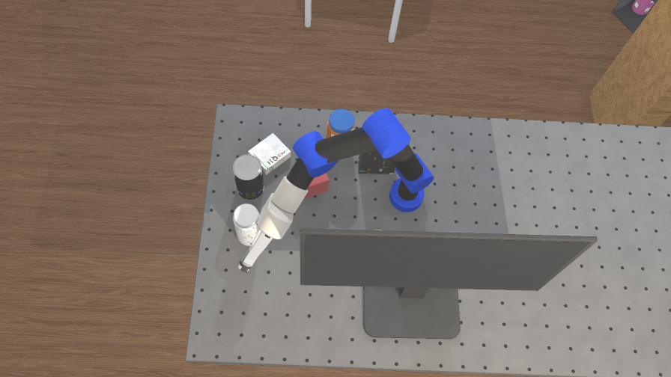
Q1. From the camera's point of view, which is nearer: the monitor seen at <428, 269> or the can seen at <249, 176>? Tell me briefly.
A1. The monitor, by the look of it.

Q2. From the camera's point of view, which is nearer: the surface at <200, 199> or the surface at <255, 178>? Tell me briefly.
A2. The surface at <255, 178>, by the look of it.

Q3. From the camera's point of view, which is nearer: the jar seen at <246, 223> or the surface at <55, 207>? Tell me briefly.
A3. The jar seen at <246, 223>, by the look of it.

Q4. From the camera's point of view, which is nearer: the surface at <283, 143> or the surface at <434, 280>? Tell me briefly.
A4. The surface at <434, 280>, by the look of it.

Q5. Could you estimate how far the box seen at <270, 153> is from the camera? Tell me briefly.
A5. About 1.64 m from the camera.

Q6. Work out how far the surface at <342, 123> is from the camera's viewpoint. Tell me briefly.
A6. 1.57 m from the camera.

